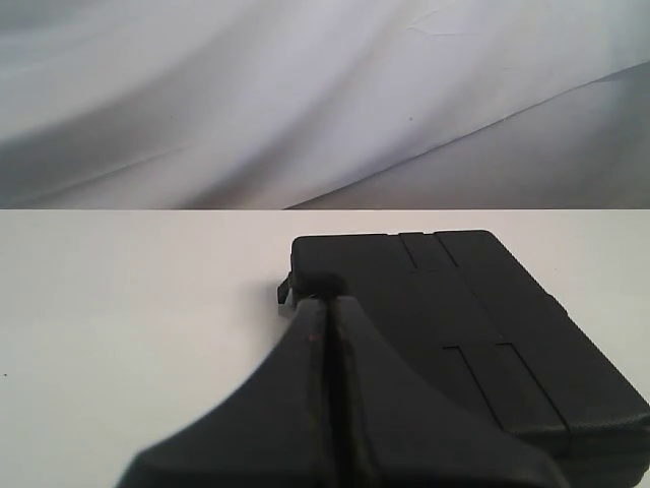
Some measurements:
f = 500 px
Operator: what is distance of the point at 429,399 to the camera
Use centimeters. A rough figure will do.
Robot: 7
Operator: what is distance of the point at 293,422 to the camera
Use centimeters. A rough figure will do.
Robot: 7
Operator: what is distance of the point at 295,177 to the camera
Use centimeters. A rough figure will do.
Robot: 93
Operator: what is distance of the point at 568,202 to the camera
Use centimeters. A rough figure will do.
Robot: 97
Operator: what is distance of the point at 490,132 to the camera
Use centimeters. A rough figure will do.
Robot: 91
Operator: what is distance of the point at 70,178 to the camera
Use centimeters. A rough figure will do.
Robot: 91
